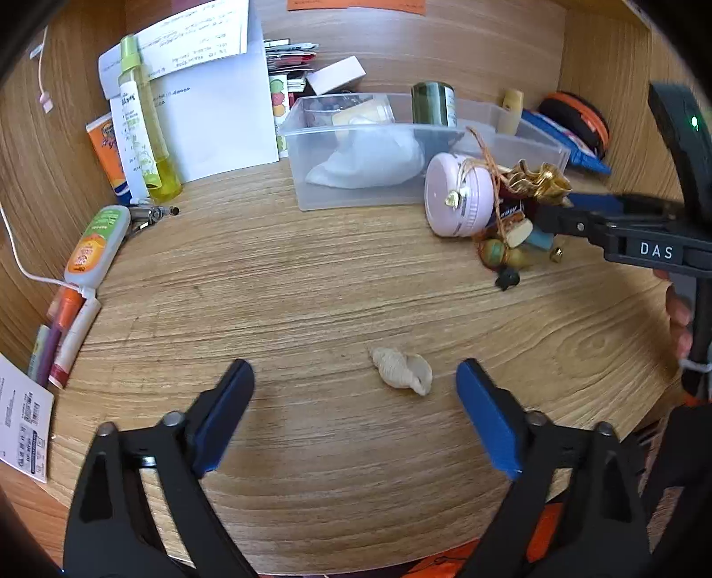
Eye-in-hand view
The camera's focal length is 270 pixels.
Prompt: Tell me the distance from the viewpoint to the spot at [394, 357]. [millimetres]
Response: ~124 mm

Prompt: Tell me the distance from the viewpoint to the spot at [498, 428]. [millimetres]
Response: ~69 mm

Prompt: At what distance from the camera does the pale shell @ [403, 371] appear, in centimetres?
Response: ~11.7 cm

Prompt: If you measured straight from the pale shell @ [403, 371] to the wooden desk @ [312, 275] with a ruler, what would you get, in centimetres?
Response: ~8.9 cm

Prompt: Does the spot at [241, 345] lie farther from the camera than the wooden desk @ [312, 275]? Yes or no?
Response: no

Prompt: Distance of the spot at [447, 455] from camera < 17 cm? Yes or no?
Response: yes

